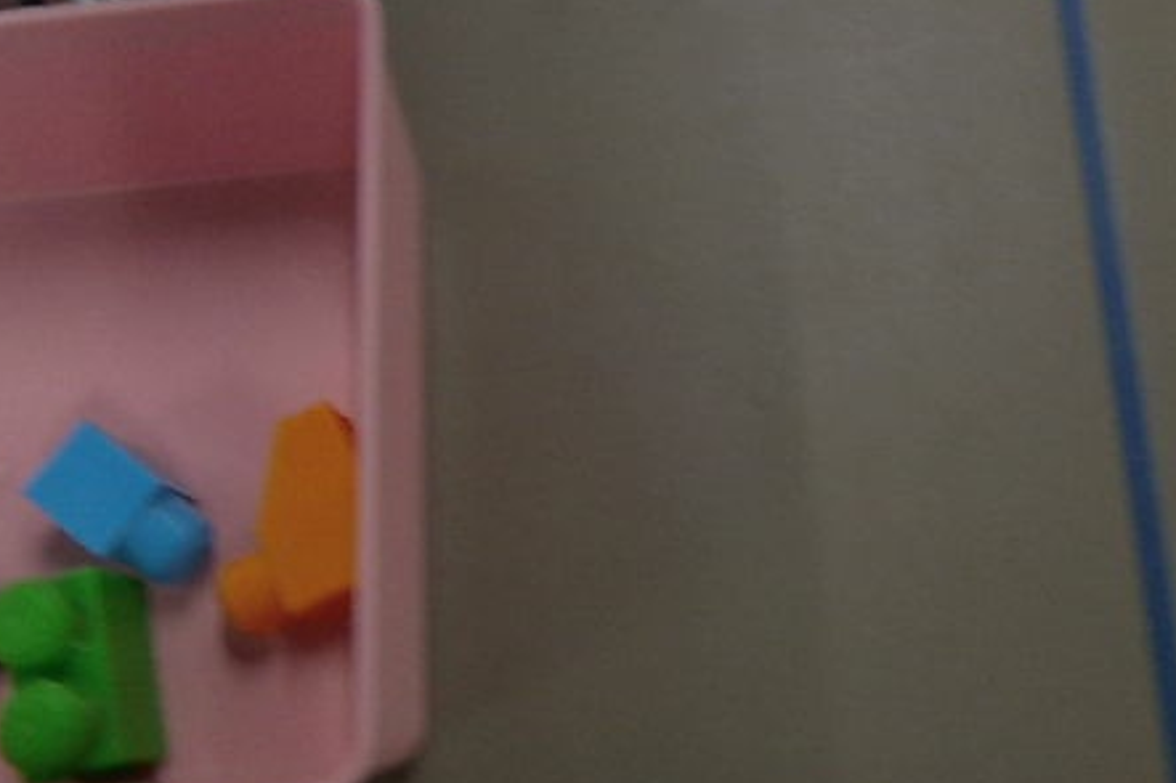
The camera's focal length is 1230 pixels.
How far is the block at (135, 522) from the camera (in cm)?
41.0
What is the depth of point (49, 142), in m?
0.43
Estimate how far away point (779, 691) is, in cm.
40.3
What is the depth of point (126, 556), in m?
0.41
